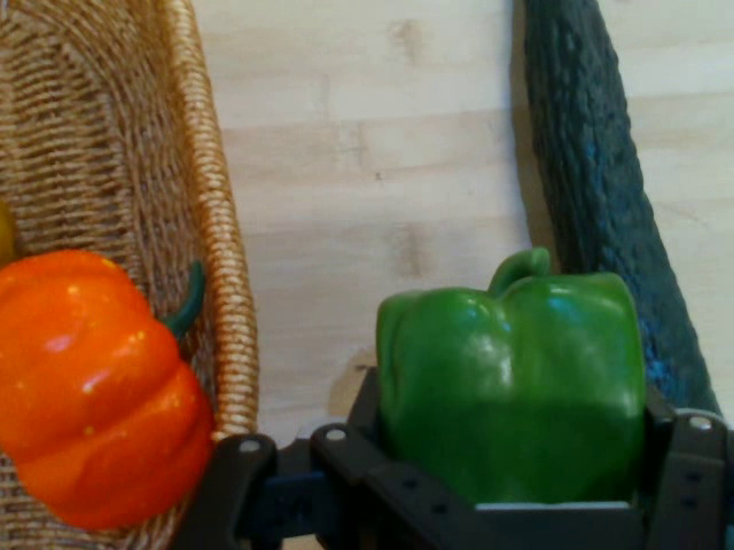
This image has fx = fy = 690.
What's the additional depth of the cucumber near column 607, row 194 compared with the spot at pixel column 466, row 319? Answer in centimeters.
11.1 cm.
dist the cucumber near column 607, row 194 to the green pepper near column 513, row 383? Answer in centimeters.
13.8 cm.
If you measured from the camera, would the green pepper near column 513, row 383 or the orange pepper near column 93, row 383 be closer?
The green pepper.
